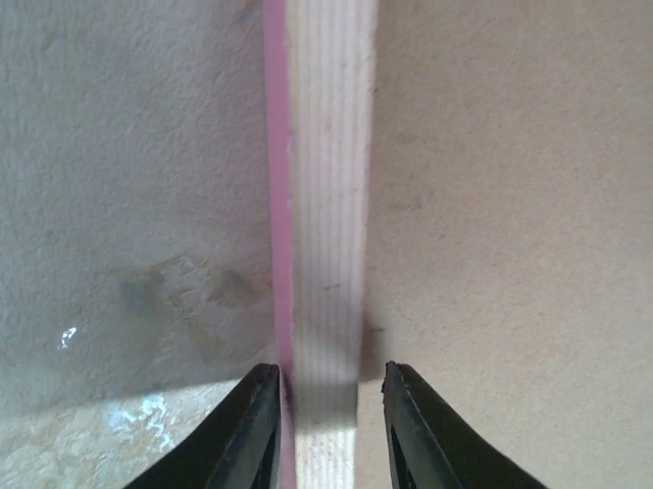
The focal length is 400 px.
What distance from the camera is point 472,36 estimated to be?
3.17 inches

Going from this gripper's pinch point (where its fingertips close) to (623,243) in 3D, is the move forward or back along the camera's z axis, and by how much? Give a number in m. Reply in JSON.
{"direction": "forward", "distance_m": 0.022}

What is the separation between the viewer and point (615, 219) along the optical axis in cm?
11.2

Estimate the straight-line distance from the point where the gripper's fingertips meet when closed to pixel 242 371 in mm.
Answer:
23

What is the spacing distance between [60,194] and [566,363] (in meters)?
0.147

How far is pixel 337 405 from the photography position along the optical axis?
0.280ft

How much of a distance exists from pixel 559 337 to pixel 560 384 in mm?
20

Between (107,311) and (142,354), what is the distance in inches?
0.51

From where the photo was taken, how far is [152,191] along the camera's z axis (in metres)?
0.079

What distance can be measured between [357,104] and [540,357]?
10.2cm

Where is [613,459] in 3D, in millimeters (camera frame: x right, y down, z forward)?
(116, 87, 160)

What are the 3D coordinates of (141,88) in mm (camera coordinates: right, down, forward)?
(-34, -29, 73)

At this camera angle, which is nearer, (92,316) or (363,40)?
(363,40)

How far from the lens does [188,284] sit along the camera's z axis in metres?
0.088

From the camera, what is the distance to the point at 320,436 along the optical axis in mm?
87

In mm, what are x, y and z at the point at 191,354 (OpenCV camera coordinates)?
(-32, 26, 94)

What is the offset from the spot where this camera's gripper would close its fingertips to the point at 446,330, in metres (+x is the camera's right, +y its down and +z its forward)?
(0.030, -0.011, 0.011)

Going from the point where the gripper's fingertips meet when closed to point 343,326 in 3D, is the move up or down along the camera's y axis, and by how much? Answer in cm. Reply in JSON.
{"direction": "up", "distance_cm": 1.8}

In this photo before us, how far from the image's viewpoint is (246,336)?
97 mm

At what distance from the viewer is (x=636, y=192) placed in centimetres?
11.1

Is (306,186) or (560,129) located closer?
(306,186)

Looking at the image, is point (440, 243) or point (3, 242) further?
point (440, 243)

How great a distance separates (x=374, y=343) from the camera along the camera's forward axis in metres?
0.101

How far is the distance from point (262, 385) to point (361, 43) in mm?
66
